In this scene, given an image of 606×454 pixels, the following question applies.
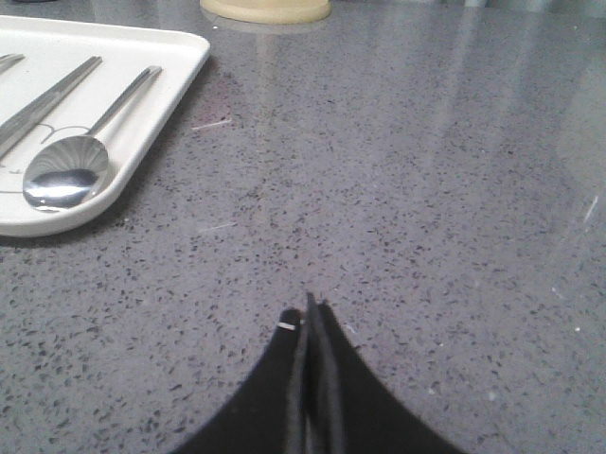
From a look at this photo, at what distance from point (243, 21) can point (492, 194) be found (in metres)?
0.339

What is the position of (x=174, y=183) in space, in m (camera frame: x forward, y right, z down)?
(0.241, -0.065, -0.017)

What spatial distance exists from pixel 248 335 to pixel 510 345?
0.096 metres

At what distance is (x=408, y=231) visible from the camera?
222mm

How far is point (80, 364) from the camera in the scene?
153mm

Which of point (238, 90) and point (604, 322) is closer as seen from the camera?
point (604, 322)

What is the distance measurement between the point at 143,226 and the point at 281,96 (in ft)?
0.548

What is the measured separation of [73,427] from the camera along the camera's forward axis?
0.450 ft

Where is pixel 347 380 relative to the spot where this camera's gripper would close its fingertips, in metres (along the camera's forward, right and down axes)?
(-0.036, 0.005, -0.004)

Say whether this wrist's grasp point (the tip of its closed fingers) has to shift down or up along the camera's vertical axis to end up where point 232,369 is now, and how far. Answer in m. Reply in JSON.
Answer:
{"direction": "down", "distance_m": 0.019}

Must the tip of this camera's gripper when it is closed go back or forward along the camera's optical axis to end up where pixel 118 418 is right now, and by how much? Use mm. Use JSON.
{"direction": "forward", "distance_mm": 24}

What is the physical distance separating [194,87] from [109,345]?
0.227 meters

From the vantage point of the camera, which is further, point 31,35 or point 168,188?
point 31,35

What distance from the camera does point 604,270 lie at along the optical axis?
21.0 cm

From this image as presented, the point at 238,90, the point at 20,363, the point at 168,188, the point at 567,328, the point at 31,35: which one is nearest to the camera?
the point at 20,363

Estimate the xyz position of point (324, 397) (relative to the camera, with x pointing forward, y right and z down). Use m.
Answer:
(0.076, 0.004, 0.029)

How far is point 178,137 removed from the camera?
0.279 m

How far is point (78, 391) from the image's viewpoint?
0.146 meters

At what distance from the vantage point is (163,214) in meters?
0.219

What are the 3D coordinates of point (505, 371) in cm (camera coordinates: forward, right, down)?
(16.3, 7.1, 5.4)

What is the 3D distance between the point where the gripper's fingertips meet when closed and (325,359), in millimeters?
30

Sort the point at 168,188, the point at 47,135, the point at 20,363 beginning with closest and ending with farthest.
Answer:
the point at 20,363, the point at 168,188, the point at 47,135

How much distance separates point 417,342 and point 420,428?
109 mm

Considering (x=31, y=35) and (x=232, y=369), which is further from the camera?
(x=31, y=35)

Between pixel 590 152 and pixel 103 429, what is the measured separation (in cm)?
31.2

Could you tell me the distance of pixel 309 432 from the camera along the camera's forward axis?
0.320ft

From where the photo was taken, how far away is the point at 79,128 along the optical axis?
276mm
